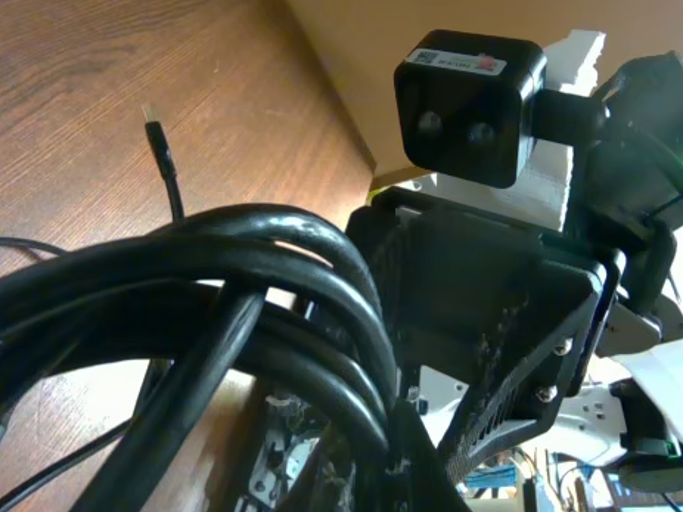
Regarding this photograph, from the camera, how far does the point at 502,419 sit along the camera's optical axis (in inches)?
6.23

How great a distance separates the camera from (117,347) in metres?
0.072

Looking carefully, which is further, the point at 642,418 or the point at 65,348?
the point at 642,418

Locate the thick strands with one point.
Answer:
(207, 272)

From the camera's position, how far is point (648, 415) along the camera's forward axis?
0.403 meters

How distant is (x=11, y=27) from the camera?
15.13 inches

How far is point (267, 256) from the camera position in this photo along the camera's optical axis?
6.7 cm

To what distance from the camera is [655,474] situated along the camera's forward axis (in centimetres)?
38.8

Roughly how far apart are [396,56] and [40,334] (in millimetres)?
801

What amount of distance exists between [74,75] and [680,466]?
0.605 meters

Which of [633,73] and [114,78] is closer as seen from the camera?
[633,73]

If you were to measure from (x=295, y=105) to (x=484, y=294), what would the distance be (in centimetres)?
60.2

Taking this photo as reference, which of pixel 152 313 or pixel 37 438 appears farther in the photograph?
pixel 37 438

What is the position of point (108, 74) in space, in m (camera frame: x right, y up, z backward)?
(-0.208, 0.163, -0.447)

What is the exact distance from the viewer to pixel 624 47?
2.203 ft

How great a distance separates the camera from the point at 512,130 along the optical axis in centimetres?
14.7

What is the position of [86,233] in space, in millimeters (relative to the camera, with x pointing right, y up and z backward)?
(-199, 17, -394)

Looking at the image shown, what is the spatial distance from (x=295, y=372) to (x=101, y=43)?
0.478 m
